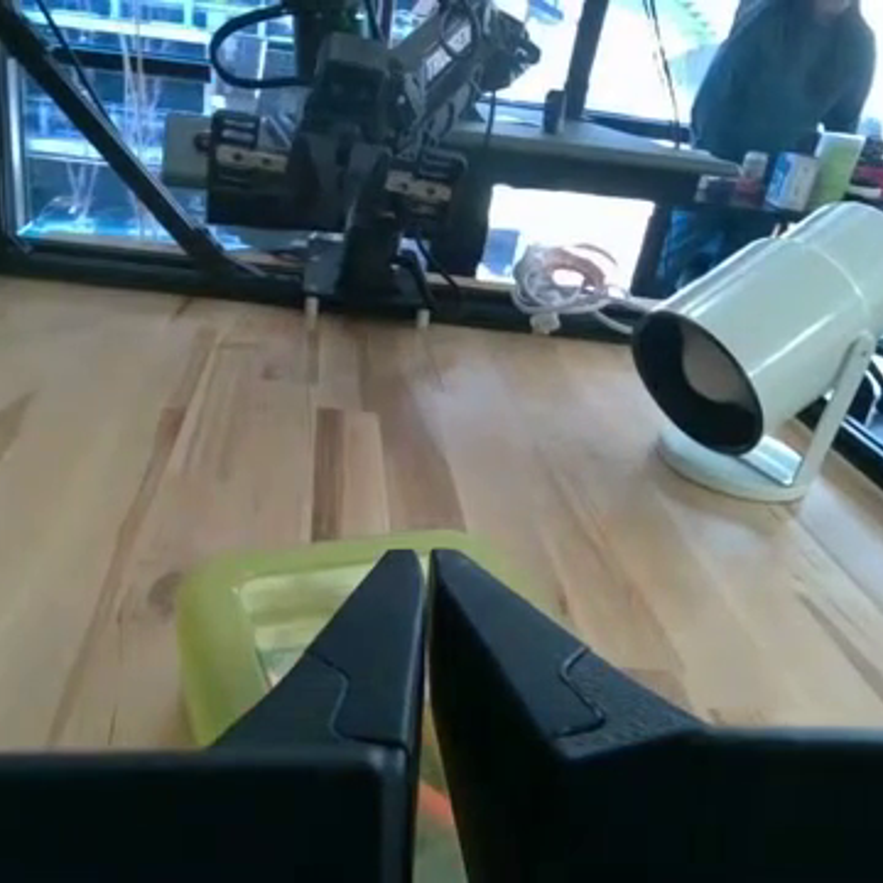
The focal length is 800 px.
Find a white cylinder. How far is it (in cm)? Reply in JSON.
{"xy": [776, 332], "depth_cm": 44.9}
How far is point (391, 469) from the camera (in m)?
0.50
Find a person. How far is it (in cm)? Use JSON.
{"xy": [788, 72], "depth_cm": 212.5}
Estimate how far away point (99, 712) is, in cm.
30.3
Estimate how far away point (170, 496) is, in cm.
44.4
